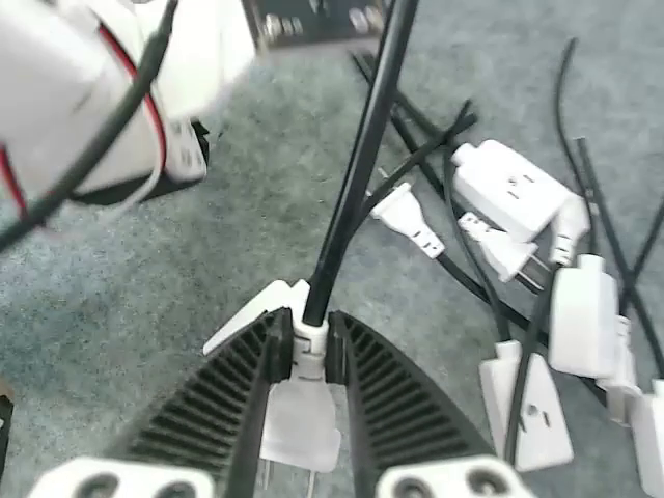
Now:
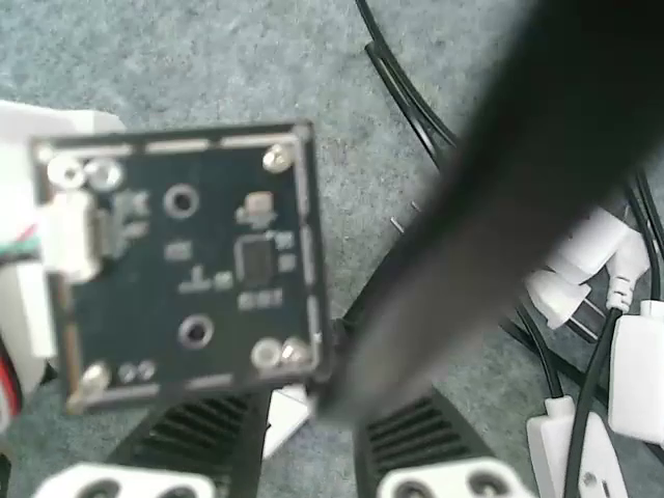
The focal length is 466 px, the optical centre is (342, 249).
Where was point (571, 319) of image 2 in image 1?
[520, 273]
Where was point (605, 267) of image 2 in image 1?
[549, 226]
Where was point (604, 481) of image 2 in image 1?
[544, 412]
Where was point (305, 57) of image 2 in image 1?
hidden
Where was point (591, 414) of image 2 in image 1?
[535, 355]
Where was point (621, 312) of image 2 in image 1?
[562, 265]
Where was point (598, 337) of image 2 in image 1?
[543, 289]
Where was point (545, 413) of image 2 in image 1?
[495, 356]
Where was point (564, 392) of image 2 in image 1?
[513, 337]
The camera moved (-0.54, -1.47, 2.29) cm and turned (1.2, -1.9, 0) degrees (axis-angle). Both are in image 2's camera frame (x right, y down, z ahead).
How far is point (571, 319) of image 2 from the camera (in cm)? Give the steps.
Same point in image 1: (520, 273)
Lens distortion: small
Without the rotation = (520, 273) rotated by (-1.2, 1.9, 0) degrees = (538, 283)
Shift in y = 283 - 319 = -36 px
Pixels from centre = 283 - 249 = 34 px
Depth = (focal length × move down - pixels from centre × move ahead) / shift = (466 × (-1.47) - 34 × 2.29) / (-36) = (-685.02 - 77.86) / (-36) = -762.88 / (-36) = 21.2 cm
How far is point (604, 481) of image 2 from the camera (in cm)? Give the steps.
Same point in image 1: (544, 412)
Lens distortion: small
Without the rotation = (544, 412) rotated by (-1.2, 1.9, 0) degrees = (564, 426)
Shift in y = 426 - 481 = -55 px
Pixels from centre = 426 - 249 = 177 px
Depth = (focal length × move down - pixels from centre × move ahead) / shift = (466 × (-1.47) - 177 × 2.29) / (-55) = (-685.02 - 405.33) / (-55) = -1090.35 / (-55) = 19.8 cm
